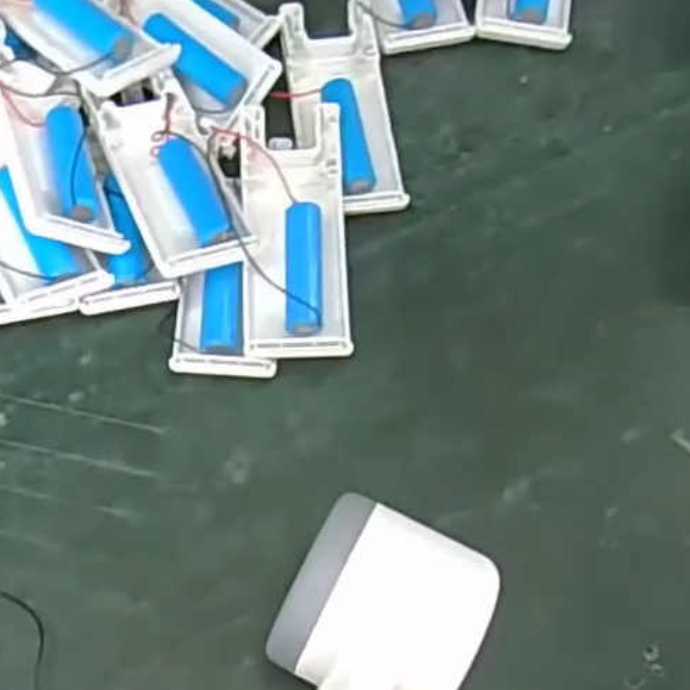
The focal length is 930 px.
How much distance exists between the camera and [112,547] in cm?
32.0

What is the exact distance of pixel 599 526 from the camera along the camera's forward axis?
341 mm

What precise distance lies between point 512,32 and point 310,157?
111 mm

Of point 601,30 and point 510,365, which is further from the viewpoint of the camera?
point 601,30

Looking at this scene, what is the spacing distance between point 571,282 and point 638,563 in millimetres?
113

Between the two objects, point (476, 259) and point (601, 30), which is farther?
point (601, 30)

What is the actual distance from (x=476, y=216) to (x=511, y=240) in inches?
0.67

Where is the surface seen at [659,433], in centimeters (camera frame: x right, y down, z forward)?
(11.3, 3.4, 36.1)

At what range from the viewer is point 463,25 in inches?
16.74

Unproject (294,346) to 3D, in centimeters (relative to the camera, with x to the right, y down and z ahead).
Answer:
(-1.9, 0.1, 34.6)

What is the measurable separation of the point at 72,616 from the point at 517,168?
25.3cm

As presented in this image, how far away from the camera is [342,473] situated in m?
0.34

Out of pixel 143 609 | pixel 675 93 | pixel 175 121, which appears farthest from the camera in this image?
pixel 675 93

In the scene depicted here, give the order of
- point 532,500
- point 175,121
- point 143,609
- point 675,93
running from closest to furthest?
1. point 143,609
2. point 532,500
3. point 175,121
4. point 675,93

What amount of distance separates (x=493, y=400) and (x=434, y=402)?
0.86 inches

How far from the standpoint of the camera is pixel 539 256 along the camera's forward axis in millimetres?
391

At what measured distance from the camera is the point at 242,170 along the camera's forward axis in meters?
0.37

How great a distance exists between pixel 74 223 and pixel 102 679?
16.4 centimetres

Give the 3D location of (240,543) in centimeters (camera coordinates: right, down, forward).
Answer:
(-3.7, 7.1, 32.7)

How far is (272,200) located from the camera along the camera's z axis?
372mm

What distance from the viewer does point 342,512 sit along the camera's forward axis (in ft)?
0.93

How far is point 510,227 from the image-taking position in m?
0.40

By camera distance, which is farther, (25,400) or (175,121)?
(175,121)
